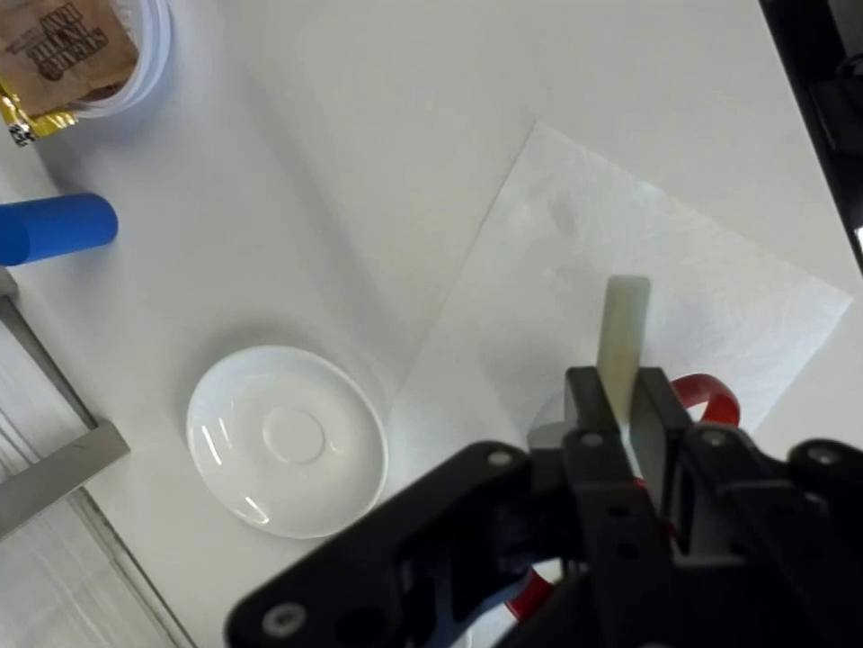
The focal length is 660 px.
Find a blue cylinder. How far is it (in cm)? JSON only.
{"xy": [46, 228], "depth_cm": 32.4}
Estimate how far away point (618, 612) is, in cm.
7.6
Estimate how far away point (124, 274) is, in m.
0.380
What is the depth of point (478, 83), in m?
0.321
